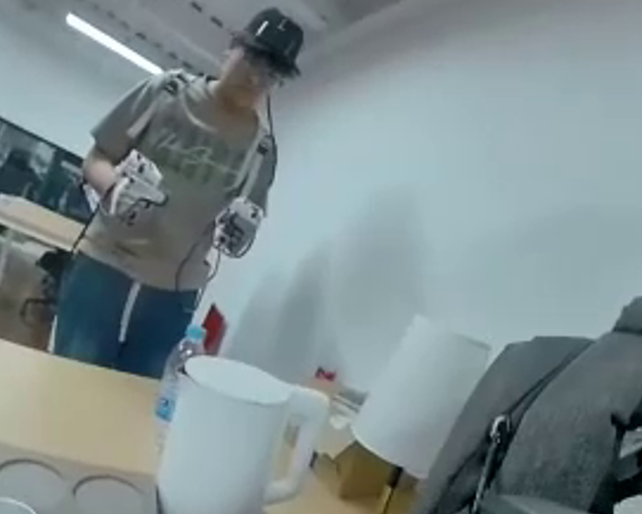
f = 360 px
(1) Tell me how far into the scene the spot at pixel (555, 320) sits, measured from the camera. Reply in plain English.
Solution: The spot at pixel (555, 320) lies at roughly 62.8 cm from the camera.
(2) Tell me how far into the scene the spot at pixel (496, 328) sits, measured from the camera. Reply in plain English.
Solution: The spot at pixel (496, 328) lies at roughly 73.4 cm from the camera.
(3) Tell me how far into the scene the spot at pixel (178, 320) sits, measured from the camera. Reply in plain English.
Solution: The spot at pixel (178, 320) lies at roughly 115.4 cm from the camera.
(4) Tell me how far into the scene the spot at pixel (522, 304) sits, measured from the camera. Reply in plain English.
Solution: The spot at pixel (522, 304) lies at roughly 70.5 cm from the camera.
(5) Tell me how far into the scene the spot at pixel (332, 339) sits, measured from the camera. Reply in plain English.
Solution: The spot at pixel (332, 339) lies at roughly 116.6 cm from the camera.
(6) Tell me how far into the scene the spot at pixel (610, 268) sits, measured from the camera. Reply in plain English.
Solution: The spot at pixel (610, 268) lies at roughly 57.3 cm from the camera.
